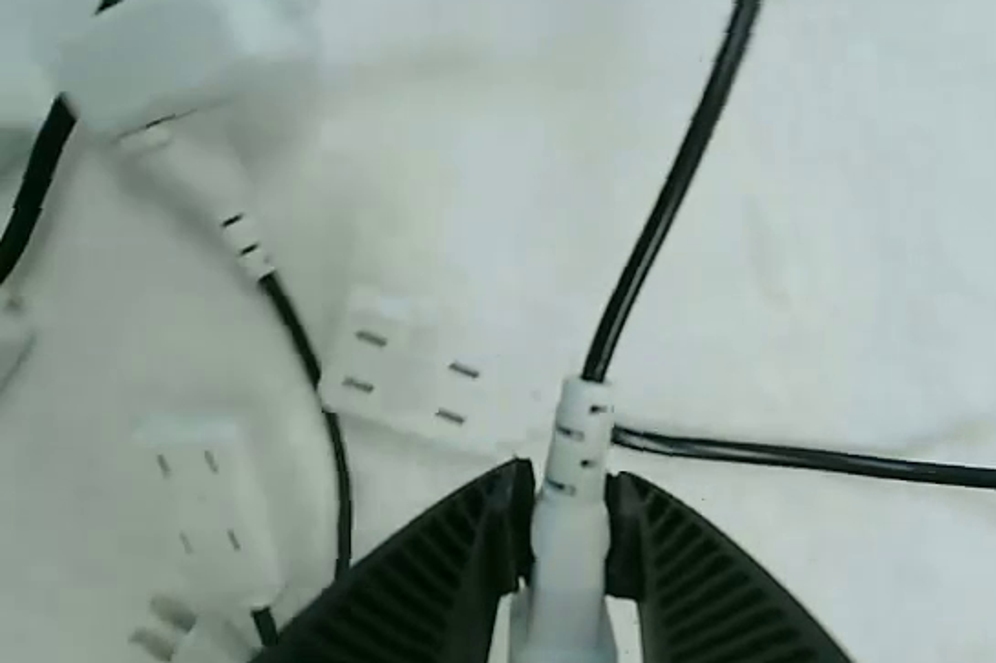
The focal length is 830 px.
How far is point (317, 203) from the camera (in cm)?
20.1
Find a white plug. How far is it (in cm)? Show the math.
Location: (201, 461)
Opposite edges: (185, 419), (247, 608)
Size in pixels = √((247 - 185)² + (608 - 419)²) = 199 px
Physical size ≈ 5.9 cm
Depth = focal length × physical size / size in pixels = 830 × 5.9 / 199 = 24.6 cm
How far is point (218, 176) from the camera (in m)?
0.201
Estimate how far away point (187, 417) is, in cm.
22.2
